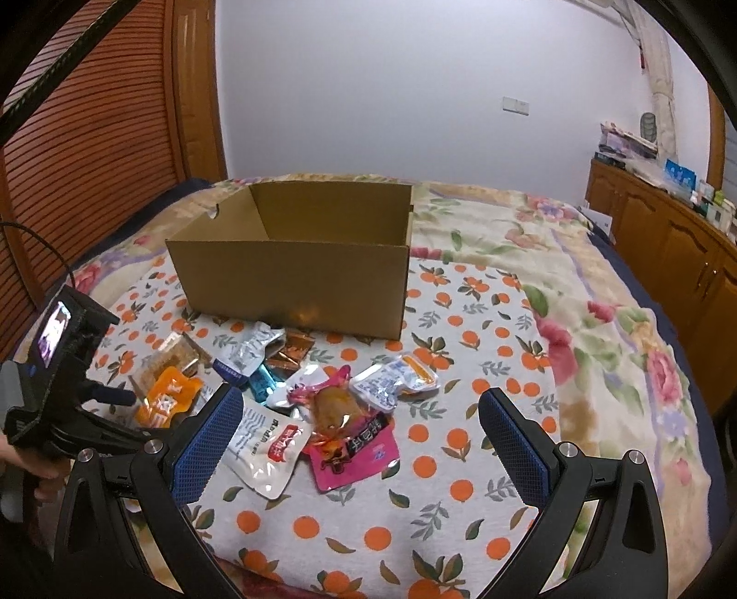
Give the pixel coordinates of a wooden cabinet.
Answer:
(663,244)

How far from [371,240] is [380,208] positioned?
0.06 m

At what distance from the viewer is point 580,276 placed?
0.50m

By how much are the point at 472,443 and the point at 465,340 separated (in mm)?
138

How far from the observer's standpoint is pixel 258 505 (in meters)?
0.18

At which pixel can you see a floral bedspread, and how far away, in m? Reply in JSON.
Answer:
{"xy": [599, 295], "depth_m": 0.444}

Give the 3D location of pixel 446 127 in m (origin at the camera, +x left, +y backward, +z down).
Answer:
(-0.520, -1.417, -1.080)

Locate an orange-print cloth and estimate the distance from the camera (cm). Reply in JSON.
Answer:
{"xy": [461, 466], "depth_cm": 21.2}

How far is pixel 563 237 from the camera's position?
66.4 cm

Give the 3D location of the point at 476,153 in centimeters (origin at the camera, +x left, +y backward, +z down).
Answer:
(-72.2, -147.3, -94.3)

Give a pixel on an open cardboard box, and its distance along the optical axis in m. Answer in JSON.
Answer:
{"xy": [295, 272], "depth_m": 0.295}

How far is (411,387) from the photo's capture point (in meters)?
0.27

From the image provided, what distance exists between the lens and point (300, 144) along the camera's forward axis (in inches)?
65.08

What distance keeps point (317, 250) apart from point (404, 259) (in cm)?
8.5

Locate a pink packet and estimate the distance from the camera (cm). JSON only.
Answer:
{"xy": [355, 452], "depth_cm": 21.0}

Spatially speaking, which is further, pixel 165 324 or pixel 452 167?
pixel 452 167

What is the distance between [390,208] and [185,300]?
1.248 feet

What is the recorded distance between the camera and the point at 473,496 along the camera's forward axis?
7.38 inches

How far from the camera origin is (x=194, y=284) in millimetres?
339

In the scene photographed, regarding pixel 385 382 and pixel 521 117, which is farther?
pixel 521 117

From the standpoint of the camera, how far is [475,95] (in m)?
1.24

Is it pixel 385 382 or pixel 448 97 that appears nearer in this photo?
pixel 385 382
